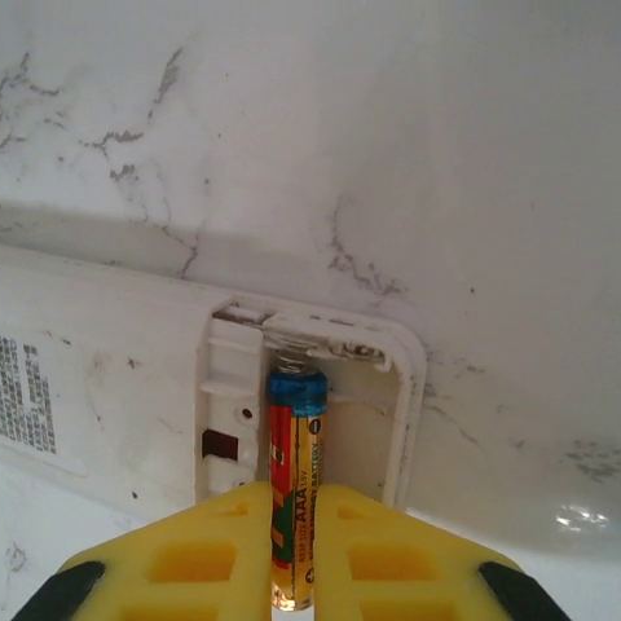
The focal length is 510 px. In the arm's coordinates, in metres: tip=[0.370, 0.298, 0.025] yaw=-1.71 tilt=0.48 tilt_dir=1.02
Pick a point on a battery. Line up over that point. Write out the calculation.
Battery: pixel (298, 387)
Where the gripper would land: (320, 478)
Gap right in the image: about 0.001 m
Gap up in the image: about 0.026 m
Image right, in the arm's axes = (cos(yaw), sin(yaw)) = (cos(-1.71), sin(-1.71)) = (-0.139, -0.990)
Image up, in the arm's axes = (-sin(yaw), cos(yaw)) = (0.990, -0.139)
Move = gap right * image right + gap up * image up = 0.001 * (-0.139, -0.990) + 0.026 * (0.990, -0.139) = (0.026, -0.005) m
Target = tip + move = (0.370, 0.298) + (0.026, -0.005) = (0.396, 0.293) m
Length of the move = sqrt(0.026^2 + (-0.005)^2) = 0.026 m
Lined up before the move (within 0.02 m)? 0.026 >= 0.02, so no
